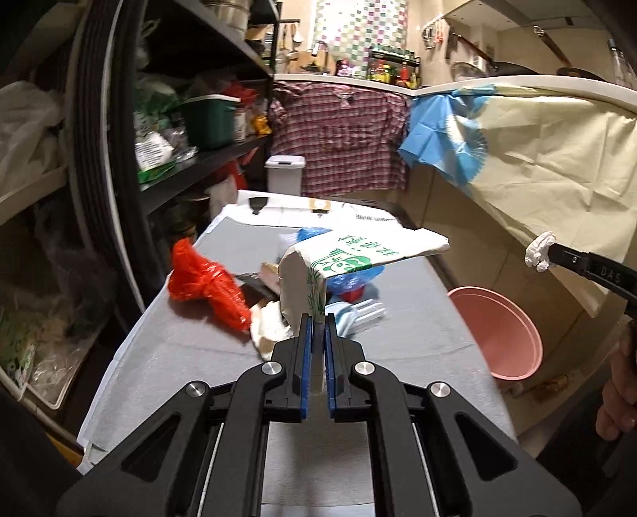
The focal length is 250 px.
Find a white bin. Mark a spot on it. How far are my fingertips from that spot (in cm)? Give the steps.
Where the fingertips would meet: at (318, 323), depth ≈ 13.1 cm
White bin: at (284, 169), depth ≈ 112.9 cm
Ahead = object depth - fingertip depth = 112.9 - 13.1 = 99.8 cm
Right of the fingertips ≈ -16.9 cm
Down from the fingertips ≈ -47.0 cm
Straight-line distance = sqrt(ahead^2 + right^2 + down^2) = sqrt(99.8^2 + (-16.9)^2 + (-47.0)^2) = 111.6 cm
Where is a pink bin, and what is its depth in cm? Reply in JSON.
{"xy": [507, 338], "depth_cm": 41.8}
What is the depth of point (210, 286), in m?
0.285
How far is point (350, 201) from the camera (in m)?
1.503
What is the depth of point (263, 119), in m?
1.152
